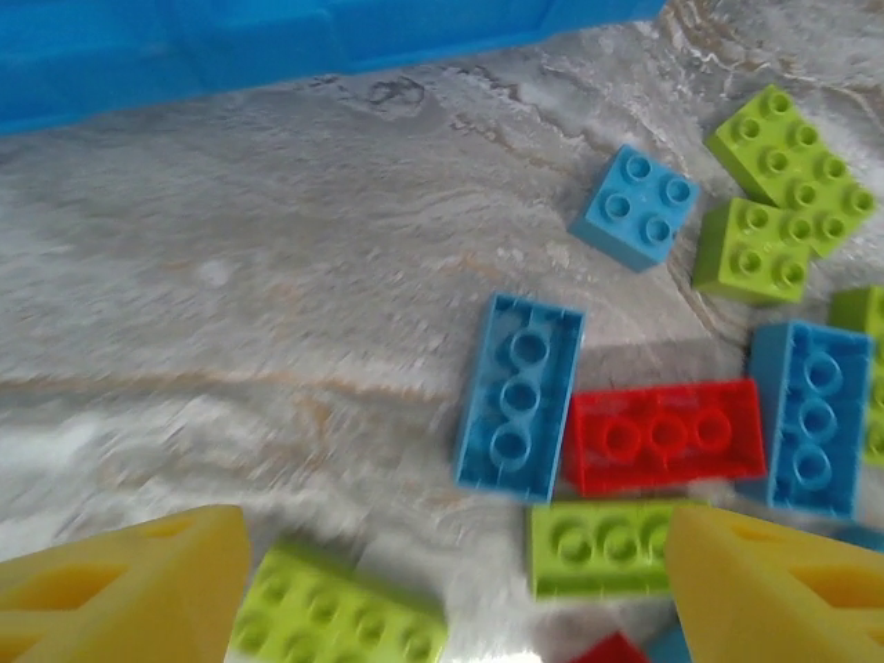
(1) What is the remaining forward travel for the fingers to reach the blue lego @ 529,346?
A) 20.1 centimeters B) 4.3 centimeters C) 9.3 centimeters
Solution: C
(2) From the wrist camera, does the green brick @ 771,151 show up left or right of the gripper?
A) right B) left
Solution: A
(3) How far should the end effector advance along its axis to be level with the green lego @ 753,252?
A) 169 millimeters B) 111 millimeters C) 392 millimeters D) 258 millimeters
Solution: B
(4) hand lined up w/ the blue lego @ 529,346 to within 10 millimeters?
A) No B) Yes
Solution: A
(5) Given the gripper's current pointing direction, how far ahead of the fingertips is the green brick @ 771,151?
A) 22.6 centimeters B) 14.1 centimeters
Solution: B
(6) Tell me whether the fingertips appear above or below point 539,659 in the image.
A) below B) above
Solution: B
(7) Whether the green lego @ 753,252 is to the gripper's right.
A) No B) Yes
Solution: B
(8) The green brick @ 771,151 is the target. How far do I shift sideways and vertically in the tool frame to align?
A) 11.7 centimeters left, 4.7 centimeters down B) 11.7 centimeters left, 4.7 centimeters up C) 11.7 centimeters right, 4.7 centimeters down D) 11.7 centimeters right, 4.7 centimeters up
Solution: D
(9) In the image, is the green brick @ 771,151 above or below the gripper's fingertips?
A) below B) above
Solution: B
